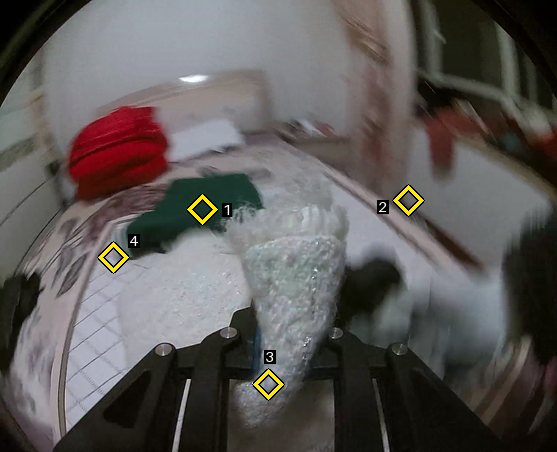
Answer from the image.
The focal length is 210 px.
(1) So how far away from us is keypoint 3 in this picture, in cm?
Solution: approximately 6.2 centimetres
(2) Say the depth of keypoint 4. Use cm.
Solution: approximately 43.9 centimetres
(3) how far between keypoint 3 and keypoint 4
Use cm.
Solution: approximately 57.1 centimetres
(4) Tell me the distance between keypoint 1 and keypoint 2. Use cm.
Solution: approximately 131.6 centimetres
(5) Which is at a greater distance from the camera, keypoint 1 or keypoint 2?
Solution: keypoint 2
